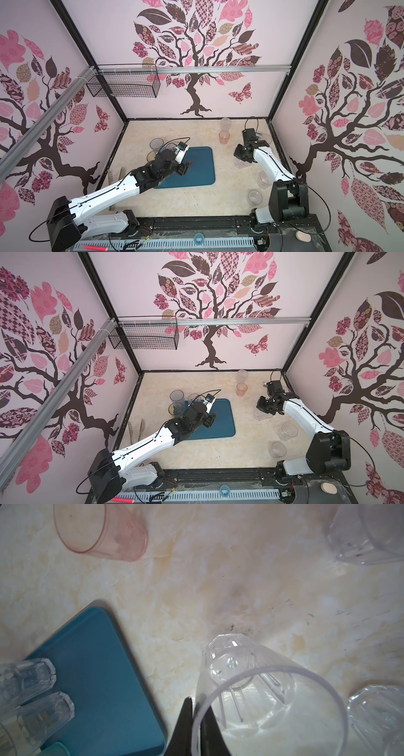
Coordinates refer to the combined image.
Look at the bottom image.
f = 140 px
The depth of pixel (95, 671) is 27 cm.
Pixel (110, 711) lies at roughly 28 cm from the camera.
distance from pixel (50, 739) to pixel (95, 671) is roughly 26 cm
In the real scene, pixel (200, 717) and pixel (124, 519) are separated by 19 cm, point to point.
